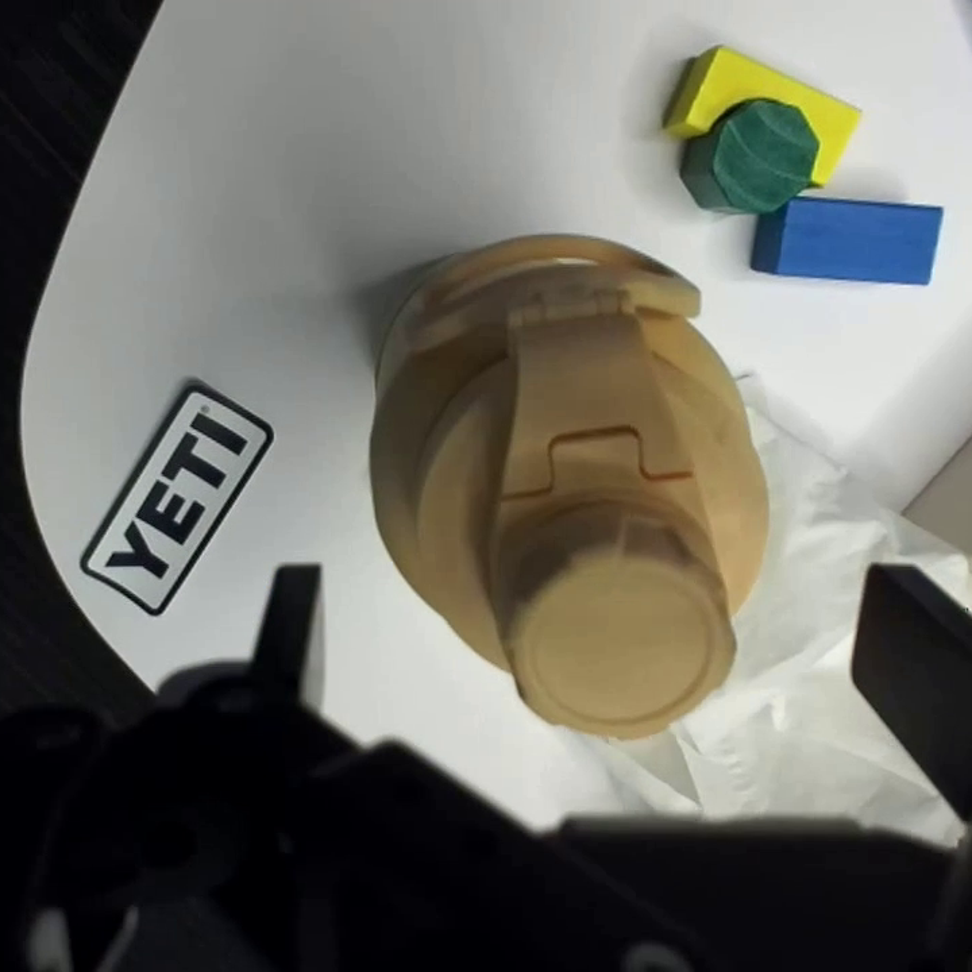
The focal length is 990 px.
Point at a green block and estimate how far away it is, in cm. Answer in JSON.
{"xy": [752, 154], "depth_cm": 35.9}
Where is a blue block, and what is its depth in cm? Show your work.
Location: (848, 242)
Endpoints: (844, 281), (849, 200)
Span in the image = sqrt((849 - 844)^2 + (281 - 200)^2) = 81 px
Physical span ≈ 3.0 cm
Depth = focal length * physical span / span in the image = 990 * 3.0 / 81 = 36.7 cm
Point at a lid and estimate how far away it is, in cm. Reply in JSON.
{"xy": [624, 641], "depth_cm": 16.5}
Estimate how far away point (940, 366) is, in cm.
42.3
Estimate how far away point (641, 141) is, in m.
0.394
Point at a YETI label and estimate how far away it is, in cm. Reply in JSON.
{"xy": [177, 501], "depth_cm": 43.3}
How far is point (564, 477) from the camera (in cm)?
17.5
